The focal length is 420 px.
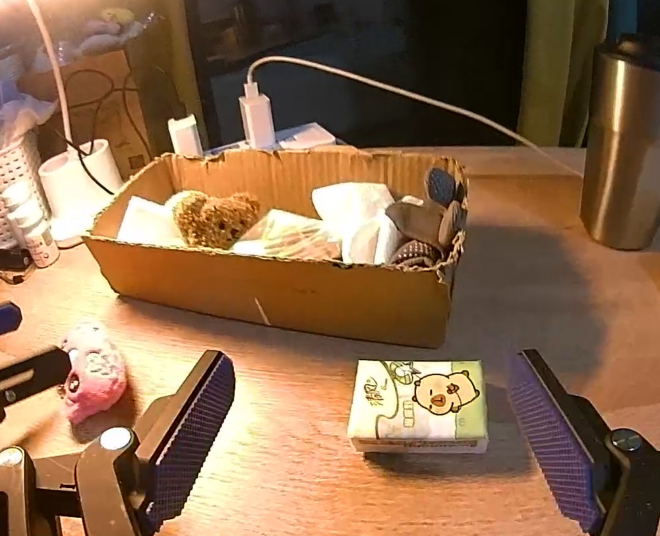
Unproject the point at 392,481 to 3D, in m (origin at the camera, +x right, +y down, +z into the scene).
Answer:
(0.028, 0.103, 0.180)

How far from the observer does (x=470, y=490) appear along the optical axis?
168mm

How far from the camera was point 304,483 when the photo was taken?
18.4cm

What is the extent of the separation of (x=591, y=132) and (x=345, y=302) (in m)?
0.23

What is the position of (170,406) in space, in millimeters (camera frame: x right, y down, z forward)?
(-38, 33, 90)

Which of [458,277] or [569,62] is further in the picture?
[569,62]

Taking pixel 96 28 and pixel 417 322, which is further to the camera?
pixel 96 28

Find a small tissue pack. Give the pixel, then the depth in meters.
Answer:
(418, 405), 0.183 meters

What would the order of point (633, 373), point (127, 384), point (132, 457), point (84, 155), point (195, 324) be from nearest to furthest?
point (132, 457) < point (633, 373) < point (127, 384) < point (195, 324) < point (84, 155)

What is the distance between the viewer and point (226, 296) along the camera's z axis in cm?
25.6

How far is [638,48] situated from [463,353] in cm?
23.5

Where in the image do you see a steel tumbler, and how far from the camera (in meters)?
(638,144), 0.219 meters

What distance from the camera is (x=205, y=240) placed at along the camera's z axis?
0.28m

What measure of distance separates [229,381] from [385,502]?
0.11m

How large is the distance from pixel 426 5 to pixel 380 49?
0.455 feet

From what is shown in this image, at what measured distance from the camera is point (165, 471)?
0.07 m

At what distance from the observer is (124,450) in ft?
0.24

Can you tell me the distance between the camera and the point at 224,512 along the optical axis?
0.572 feet

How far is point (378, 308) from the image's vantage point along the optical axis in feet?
0.73
